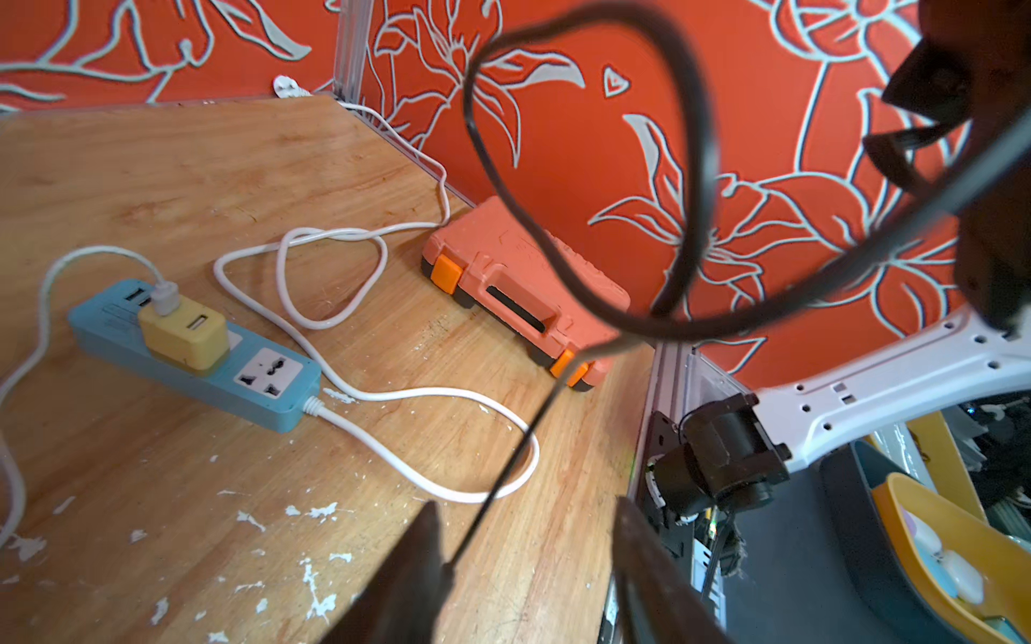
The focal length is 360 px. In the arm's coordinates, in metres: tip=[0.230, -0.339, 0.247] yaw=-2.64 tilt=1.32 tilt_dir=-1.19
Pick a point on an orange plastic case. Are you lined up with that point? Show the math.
Orange plastic case: at (485, 262)
Where the gripper would land if lowered vertically: below the picture
Error right in the picture ≈ 0.028 m
Error up in the picture ≈ 0.337 m
Picture right, in the arm's axes = (cos(yaw), sin(yaw)) = (cos(-2.64), sin(-2.64)) = (-0.877, -0.481)
Picture up, in the arm's axes = (-sin(yaw), cos(yaw)) = (0.481, -0.877)
Move = error right * picture right + error up * picture up = 0.028 * (-0.877, -0.481) + 0.337 * (0.481, -0.877) = (0.138, -0.309) m
New position = tip + move = (0.230, -0.339) + (0.138, -0.309) = (0.368, -0.648) m
Length of the move = sqrt(0.138^2 + (-0.309)^2) = 0.338 m
Lined up (within 0.02 m)? 0.338 >= 0.02, so no
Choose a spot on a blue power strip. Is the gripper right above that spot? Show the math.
Blue power strip: at (105, 323)
Where the gripper would land if lowered vertically: below the picture
Error right in the picture ≈ -0.233 m
Error up in the picture ≈ 0.146 m
Picture right, in the arm's axes = (cos(yaw), sin(yaw)) = (cos(-2.64), sin(-2.64)) = (-0.877, -0.481)
Picture up, in the arm's axes = (-sin(yaw), cos(yaw)) = (0.481, -0.877)
Move = error right * picture right + error up * picture up = -0.233 * (-0.877, -0.481) + 0.146 * (0.481, -0.877) = (0.275, -0.016) m
New position = tip + move = (0.230, -0.339) + (0.275, -0.016) = (0.505, -0.355) m
Length of the move = sqrt(0.275^2 + (-0.016)^2) = 0.275 m
Lined up (within 0.02 m)? 0.275 >= 0.02, so no
